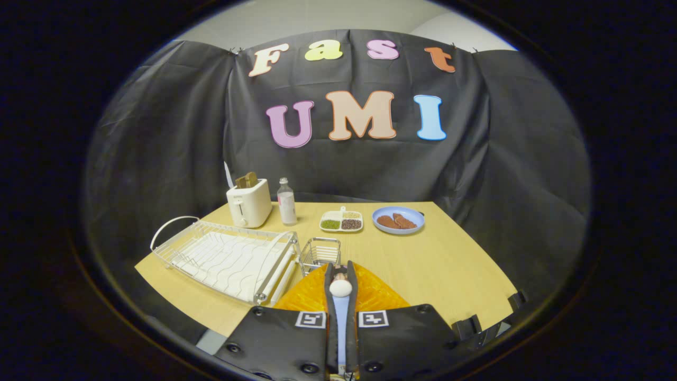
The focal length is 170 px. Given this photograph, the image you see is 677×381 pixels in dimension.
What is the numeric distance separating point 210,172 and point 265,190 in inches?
22.16

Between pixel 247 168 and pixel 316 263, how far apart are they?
34.43 inches

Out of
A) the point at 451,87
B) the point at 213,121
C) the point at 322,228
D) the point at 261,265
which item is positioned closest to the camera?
the point at 261,265

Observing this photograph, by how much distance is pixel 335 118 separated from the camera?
835mm

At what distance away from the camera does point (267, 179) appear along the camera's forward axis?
985 millimetres

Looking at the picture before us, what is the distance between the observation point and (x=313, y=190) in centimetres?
97.3

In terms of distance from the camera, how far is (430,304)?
259 millimetres

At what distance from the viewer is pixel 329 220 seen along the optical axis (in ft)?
2.080

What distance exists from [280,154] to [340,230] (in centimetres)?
64.6

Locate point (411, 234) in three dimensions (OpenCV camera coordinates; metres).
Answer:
(0.237, 0.142, 0.536)

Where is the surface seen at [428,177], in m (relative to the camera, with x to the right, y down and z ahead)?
(0.458, -0.118, 0.828)

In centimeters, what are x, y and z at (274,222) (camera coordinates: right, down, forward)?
(-27.0, 11.9, 66.4)

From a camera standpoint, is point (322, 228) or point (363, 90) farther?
point (363, 90)

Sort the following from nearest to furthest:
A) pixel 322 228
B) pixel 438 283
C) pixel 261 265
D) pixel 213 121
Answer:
pixel 438 283 → pixel 261 265 → pixel 322 228 → pixel 213 121

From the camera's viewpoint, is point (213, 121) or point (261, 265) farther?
point (213, 121)

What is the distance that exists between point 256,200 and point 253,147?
0.549m

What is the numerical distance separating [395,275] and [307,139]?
2.753 ft

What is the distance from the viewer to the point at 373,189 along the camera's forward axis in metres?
0.920

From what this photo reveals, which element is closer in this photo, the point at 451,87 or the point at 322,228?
the point at 322,228

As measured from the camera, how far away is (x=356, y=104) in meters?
0.798

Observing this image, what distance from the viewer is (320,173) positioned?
36.86 inches

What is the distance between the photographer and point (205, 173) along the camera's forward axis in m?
0.826

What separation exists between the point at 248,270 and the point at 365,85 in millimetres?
1065
